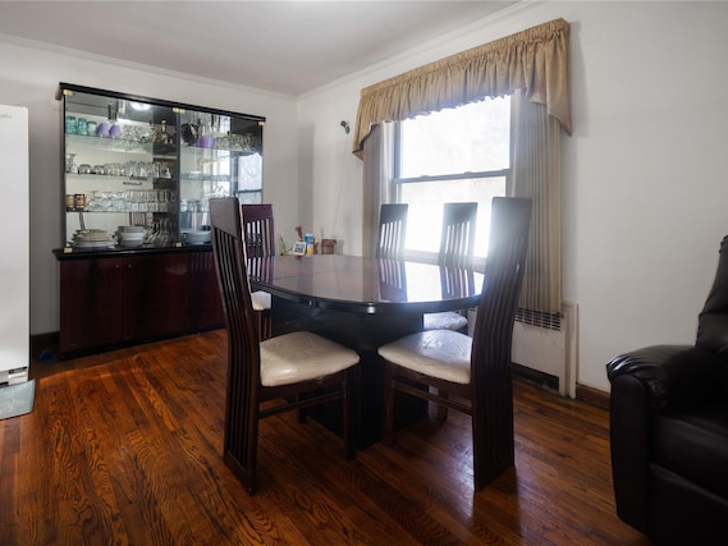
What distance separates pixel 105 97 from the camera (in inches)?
134

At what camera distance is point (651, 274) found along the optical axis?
2.31 m

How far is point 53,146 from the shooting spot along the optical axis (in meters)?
3.47

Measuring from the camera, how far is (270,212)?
344cm

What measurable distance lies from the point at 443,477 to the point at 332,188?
3473 mm

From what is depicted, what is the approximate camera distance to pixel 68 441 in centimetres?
203

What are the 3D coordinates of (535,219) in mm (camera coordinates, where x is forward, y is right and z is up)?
(2705, 1078, 338)

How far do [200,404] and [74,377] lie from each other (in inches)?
43.0

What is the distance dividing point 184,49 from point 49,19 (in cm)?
91

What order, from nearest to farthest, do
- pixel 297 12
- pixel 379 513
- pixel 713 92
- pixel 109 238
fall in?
pixel 379 513
pixel 713 92
pixel 297 12
pixel 109 238

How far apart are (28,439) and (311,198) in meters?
3.58

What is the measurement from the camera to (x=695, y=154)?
213 centimetres

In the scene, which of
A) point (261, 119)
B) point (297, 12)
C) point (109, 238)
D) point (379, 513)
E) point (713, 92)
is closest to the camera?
point (379, 513)

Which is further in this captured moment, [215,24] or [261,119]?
[261,119]

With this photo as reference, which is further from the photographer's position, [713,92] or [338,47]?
[338,47]

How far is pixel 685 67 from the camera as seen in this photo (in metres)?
2.15

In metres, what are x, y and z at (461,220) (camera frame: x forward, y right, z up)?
(2.92, 0.66, 0.36)

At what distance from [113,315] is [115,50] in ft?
7.23

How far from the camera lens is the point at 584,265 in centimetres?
259

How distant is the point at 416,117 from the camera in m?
3.49

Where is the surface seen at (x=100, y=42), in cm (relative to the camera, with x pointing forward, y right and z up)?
(335, -210, 183)

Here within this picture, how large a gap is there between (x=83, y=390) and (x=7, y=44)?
2.77m
